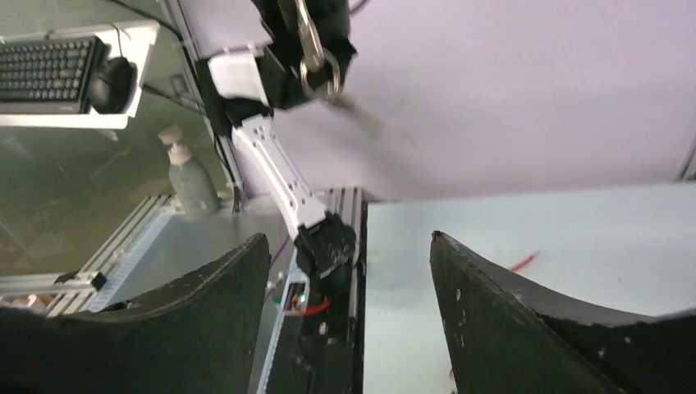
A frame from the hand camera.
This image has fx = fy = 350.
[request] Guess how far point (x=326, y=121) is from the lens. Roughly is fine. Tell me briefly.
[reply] Relative to the camera, point (x=326, y=121) sits at a depth of 30 in.
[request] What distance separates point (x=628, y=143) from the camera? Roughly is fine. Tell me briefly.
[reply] From where the picture was taken, point (x=628, y=143) is about 30 in away.
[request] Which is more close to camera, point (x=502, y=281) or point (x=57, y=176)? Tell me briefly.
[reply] Comparing point (x=502, y=281) and point (x=57, y=176), the smaller distance from the camera belongs to point (x=502, y=281).
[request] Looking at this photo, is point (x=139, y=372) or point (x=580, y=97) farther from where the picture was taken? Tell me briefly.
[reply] Between point (x=139, y=372) and point (x=580, y=97), the more distant from the lens is point (x=580, y=97).
